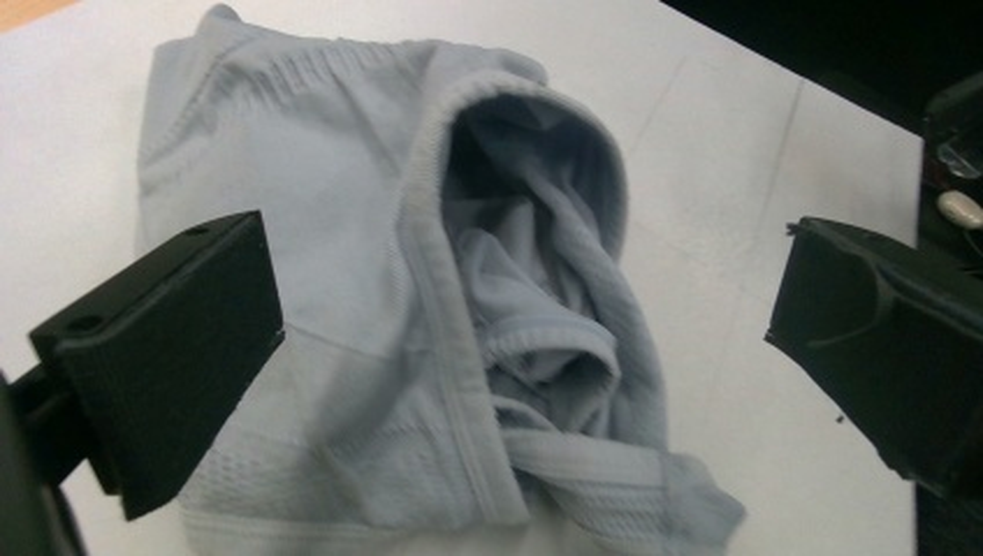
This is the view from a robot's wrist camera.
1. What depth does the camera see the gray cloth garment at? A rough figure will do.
154 mm
